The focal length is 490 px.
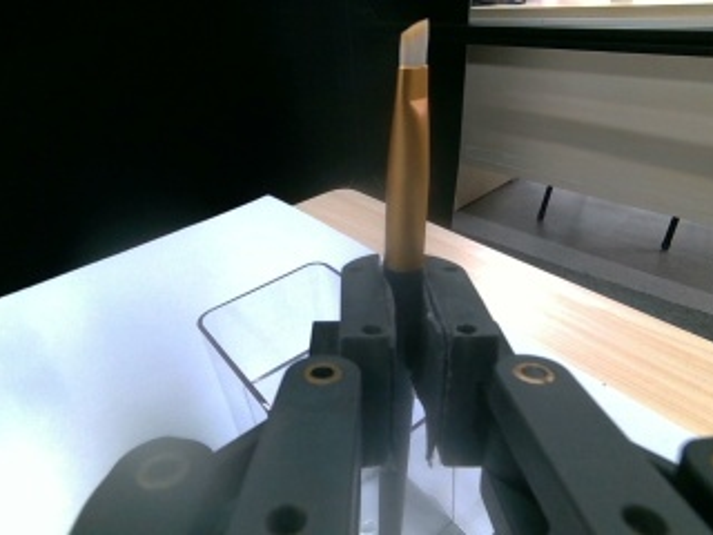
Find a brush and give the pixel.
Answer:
(404,168)

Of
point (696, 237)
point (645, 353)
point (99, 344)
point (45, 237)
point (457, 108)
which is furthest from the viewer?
point (696, 237)

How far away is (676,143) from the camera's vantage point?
45.04 inches

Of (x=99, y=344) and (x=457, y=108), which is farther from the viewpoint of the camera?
(x=457, y=108)

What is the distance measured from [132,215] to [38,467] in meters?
0.973

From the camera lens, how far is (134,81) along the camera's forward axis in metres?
1.046

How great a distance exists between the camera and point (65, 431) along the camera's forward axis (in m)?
0.280

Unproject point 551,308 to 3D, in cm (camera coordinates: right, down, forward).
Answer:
(14.3, 3.0, 35.5)

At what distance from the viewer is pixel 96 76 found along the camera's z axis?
0.996 metres

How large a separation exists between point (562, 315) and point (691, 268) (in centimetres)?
136.4

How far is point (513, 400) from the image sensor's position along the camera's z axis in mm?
65

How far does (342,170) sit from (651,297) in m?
0.971

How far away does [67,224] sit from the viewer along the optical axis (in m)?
1.052

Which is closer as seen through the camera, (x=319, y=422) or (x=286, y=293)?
(x=319, y=422)

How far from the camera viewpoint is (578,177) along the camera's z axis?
4.494 feet

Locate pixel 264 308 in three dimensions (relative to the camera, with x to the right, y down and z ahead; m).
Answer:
(-0.039, 0.017, 0.204)

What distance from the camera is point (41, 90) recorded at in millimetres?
942

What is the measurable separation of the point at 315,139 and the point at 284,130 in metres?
0.118
